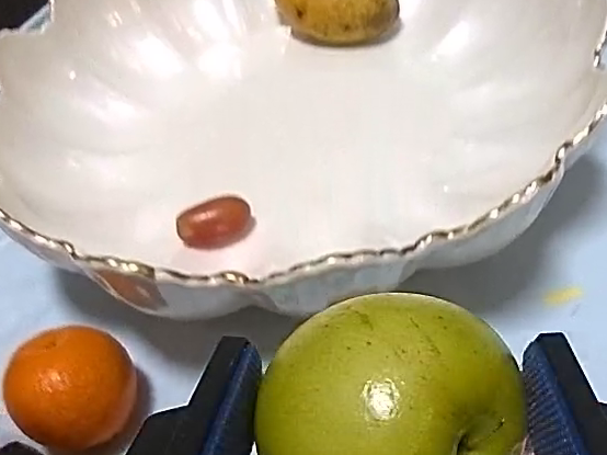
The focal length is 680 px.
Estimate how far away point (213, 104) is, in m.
0.33
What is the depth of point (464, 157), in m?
0.29
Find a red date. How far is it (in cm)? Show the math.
Pixel: (218, 222)
Edges: (180, 237), (250, 209)
Size in the image = √((250 - 180)² + (237 - 209)²) = 75 px
True size ≈ 3.0 cm
Distance = focal length × true size / size in the image = 680 × 3.0 / 75 = 27.2 cm
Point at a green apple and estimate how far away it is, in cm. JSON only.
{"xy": [389, 430], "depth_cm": 9.4}
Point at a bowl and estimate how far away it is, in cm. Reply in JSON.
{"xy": [163, 88], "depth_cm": 34.1}
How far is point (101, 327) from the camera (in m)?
0.24
